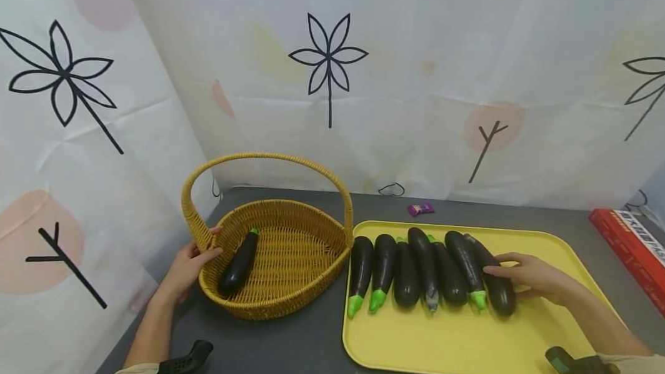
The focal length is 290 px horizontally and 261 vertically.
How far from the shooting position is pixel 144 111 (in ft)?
1.705

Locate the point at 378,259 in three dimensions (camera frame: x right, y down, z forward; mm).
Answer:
(85, 147, 541)

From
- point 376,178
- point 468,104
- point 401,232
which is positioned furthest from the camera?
point 376,178

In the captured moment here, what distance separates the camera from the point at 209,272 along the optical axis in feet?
1.639

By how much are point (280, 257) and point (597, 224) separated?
2.231ft

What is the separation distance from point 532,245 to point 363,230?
1.070 feet

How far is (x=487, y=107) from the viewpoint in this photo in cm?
52.9

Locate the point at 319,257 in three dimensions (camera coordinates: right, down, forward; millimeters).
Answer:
(-25, 153, 585)

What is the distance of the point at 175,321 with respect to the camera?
0.494 metres

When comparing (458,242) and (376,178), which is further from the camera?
(376,178)

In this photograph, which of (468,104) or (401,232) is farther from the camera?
(401,232)

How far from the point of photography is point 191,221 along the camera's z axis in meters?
0.463

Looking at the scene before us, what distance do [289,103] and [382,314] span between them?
0.442m

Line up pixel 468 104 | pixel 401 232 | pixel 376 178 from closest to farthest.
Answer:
pixel 468 104, pixel 401 232, pixel 376 178

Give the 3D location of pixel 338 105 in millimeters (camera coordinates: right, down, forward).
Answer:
(13, -175, 559)

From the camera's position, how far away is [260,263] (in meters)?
0.574

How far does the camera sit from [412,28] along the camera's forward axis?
18.41 inches

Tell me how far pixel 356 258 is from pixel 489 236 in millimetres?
278

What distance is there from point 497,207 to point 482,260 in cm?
23.7

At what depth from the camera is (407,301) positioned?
0.491m

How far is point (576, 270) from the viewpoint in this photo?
53.5cm

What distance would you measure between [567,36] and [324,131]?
0.441 m
